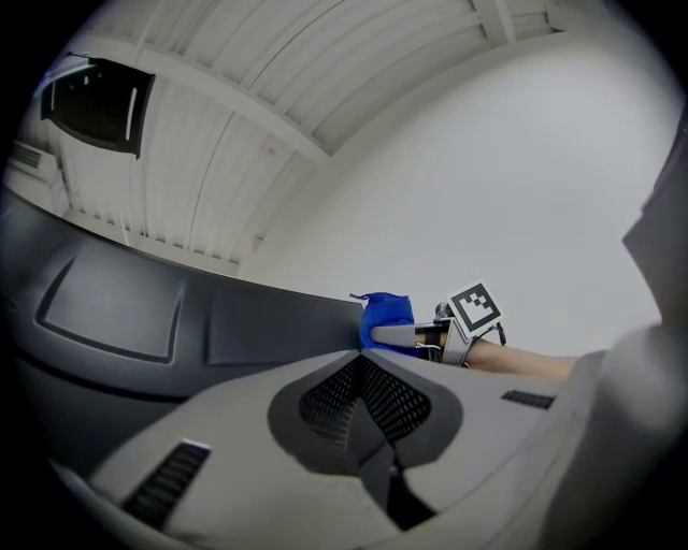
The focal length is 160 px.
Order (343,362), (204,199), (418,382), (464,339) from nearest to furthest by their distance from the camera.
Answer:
(418,382) < (343,362) < (464,339) < (204,199)

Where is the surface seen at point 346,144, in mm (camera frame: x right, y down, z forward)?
(-8, -968, 1028)

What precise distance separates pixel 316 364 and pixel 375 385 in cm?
3.8

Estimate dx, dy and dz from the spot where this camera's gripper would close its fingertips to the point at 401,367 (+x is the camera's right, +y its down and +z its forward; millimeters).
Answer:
(21, -2, -33)

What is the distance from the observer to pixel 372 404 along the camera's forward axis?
87 millimetres

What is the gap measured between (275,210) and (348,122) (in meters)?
0.933

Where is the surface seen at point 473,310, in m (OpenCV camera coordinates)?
(0.159, 0.048, 0.172)

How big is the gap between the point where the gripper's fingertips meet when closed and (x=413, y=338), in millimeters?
130

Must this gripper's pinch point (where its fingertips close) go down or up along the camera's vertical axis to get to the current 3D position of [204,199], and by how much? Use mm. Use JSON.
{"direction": "up", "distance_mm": 683}

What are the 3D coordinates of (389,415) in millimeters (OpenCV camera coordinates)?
(24, 81, 73)

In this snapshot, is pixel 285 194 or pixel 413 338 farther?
pixel 285 194

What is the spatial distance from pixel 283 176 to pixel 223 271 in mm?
1444

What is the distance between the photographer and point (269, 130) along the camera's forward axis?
77.4cm

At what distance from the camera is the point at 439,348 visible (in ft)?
0.613

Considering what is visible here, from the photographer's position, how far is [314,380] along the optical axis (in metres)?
0.069

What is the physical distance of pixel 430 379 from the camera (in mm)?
62

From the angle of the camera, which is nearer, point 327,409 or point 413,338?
point 327,409

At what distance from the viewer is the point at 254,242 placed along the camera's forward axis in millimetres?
1565

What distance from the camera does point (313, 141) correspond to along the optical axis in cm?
94.8

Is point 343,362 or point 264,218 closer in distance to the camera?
point 343,362

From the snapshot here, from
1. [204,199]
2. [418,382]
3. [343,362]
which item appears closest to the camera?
[418,382]

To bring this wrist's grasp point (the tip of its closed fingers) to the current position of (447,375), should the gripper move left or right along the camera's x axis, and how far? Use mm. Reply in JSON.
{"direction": "right", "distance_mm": 40}

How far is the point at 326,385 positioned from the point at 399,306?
8.21 inches

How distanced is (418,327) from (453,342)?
50 millimetres

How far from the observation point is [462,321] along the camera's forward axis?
0.558ft

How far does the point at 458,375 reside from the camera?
60 millimetres

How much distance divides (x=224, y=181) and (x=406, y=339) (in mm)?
1533
